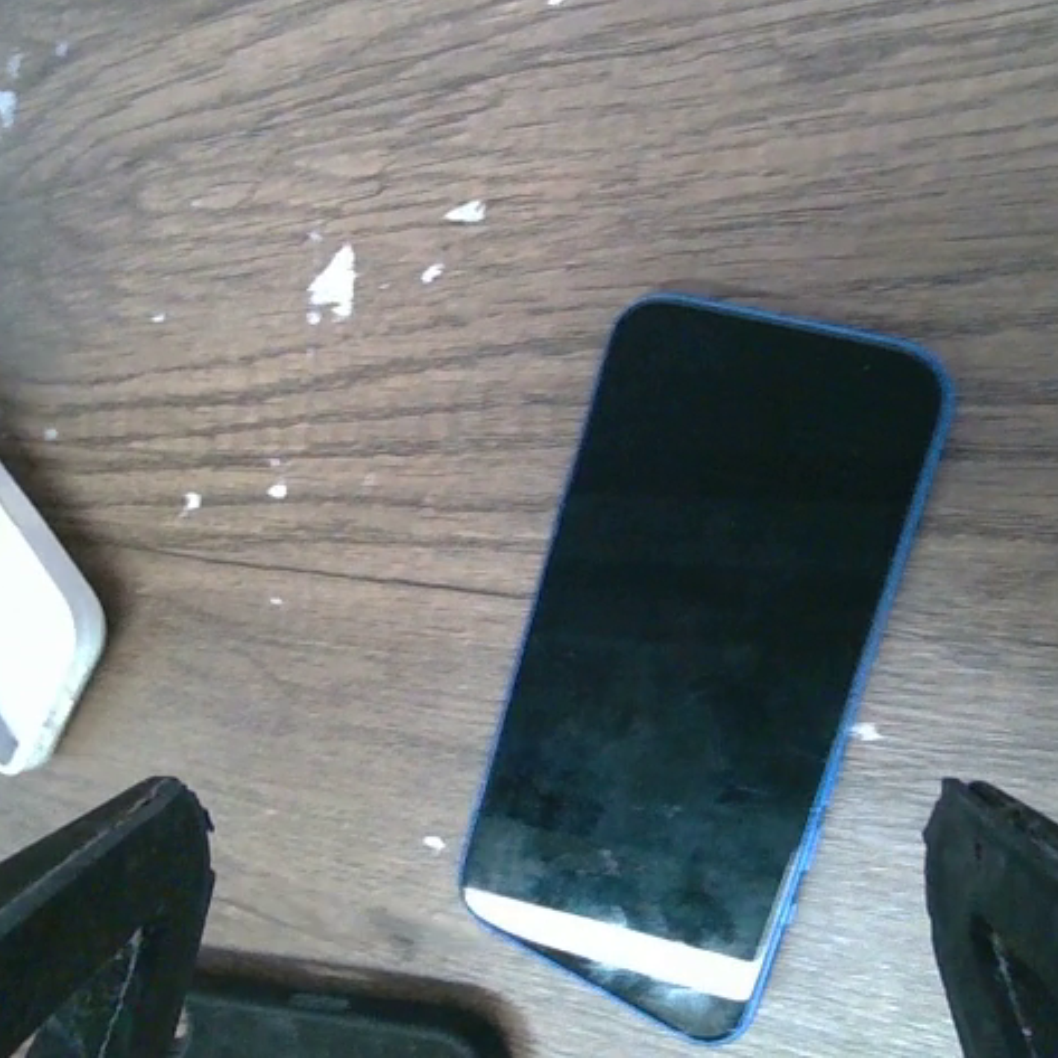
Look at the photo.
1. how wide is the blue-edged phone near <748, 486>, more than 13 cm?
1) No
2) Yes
1
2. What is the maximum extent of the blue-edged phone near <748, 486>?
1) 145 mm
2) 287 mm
1
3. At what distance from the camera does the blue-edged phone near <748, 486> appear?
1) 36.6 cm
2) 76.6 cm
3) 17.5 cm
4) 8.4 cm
3
